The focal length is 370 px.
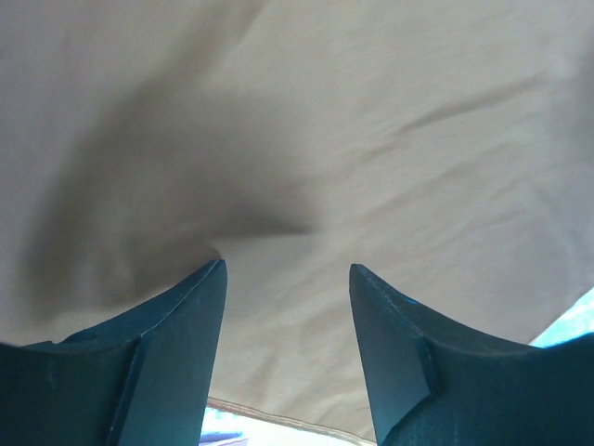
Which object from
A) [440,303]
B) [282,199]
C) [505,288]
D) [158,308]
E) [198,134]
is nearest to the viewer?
[158,308]

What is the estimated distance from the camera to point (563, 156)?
22.1cm

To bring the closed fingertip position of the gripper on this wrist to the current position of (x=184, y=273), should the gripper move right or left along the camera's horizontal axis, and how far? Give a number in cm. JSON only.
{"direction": "left", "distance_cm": 4.2}

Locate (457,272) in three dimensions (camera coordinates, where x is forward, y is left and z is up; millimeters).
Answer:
(237, -110, -30)

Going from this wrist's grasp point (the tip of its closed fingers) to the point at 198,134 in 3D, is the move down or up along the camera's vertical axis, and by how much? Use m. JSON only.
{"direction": "up", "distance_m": 0.049}

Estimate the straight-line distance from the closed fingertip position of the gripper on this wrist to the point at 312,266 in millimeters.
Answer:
31

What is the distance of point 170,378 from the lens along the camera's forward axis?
0.082 meters

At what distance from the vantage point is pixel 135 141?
0.115 meters

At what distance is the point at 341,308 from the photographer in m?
0.204

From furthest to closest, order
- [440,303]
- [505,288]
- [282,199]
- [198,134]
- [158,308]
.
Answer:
1. [505,288]
2. [440,303]
3. [282,199]
4. [198,134]
5. [158,308]

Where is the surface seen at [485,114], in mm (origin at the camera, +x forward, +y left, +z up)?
(175, -95, 54)

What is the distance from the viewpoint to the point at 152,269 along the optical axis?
5.55 inches

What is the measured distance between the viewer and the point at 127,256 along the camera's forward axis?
0.439ft

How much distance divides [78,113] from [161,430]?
0.088m

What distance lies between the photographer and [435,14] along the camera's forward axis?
0.448 feet

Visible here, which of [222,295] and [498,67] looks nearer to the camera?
[222,295]

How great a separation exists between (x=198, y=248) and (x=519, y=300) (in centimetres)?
28.2

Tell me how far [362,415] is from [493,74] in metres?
0.254

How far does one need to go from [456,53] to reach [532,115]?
0.072 meters

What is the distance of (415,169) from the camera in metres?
0.173

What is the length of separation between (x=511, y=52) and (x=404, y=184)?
0.074m

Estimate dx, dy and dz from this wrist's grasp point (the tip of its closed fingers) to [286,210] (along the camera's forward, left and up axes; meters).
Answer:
(0.004, 0.000, 0.025)

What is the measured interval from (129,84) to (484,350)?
0.112 metres

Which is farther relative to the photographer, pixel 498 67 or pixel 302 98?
pixel 498 67

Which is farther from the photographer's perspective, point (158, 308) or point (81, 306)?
point (81, 306)

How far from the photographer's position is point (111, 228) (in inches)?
4.96

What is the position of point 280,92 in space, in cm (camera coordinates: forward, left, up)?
(12.7, 0.3, 4.7)
